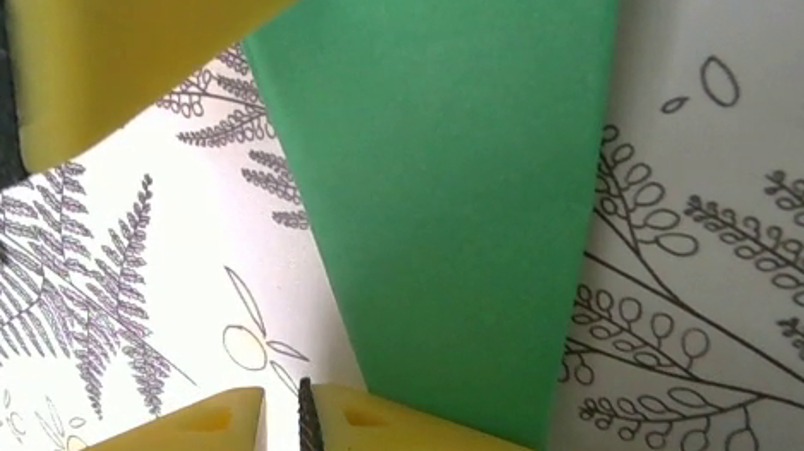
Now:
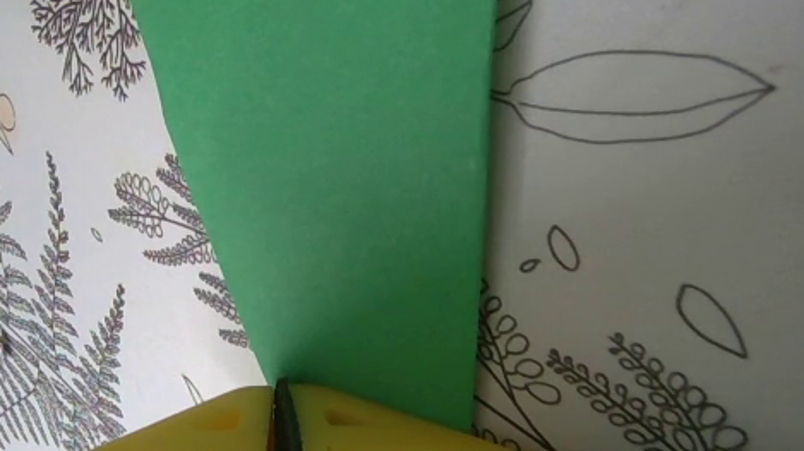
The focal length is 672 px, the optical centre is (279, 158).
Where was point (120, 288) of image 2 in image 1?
[147, 179]
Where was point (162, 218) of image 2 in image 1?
[202, 94]
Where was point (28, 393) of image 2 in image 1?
[30, 304]
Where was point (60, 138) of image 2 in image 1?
hidden
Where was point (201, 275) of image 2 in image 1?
[251, 154]
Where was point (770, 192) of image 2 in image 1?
out of view
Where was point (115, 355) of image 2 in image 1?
[140, 253]
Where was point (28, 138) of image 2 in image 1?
hidden
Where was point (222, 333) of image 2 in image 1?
[276, 216]
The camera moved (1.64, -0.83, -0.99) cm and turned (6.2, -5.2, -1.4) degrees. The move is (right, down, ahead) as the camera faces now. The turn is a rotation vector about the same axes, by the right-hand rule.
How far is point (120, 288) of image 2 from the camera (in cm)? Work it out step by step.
In image 1: (147, 179)
Lens distortion: small
Without the rotation = (147, 179) rotated by (-6.2, 5.2, 1.4) degrees = (207, 249)
Shift in x = 207 - 120 = 87 px
Pixels from centre = 207 - 279 = -72 px
Depth = (focal length × move right - pixels from centre × move ahead) / shift = (672 × 1.64 - (-72) × (-0.99)) / 87 = (1102.08 - 71.28) / 87 = 1030.8 / 87 = 11.8 cm
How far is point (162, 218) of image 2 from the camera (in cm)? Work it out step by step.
In image 1: (202, 94)
Lens distortion: small
Without the rotation = (202, 94) rotated by (-6.2, 5.2, 1.4) degrees = (264, 166)
Shift in x = 264 - 162 = 102 px
Pixels from centre = 264 - 279 = -15 px
Depth = (focal length × move right - pixels from centre × move ahead) / shift = (672 × 1.64 - (-15) × (-0.99)) / 102 = (1102.08 - 14.85) / 102 = 1087.23 / 102 = 10.7 cm
